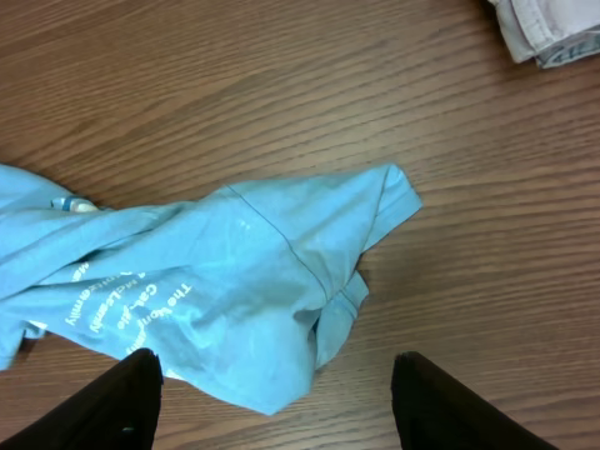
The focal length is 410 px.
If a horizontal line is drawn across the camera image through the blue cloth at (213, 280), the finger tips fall below it.
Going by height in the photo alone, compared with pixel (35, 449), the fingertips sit higher.
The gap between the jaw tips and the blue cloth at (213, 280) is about 231 millimetres.
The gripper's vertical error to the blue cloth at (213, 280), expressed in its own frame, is 103 millimetres down.
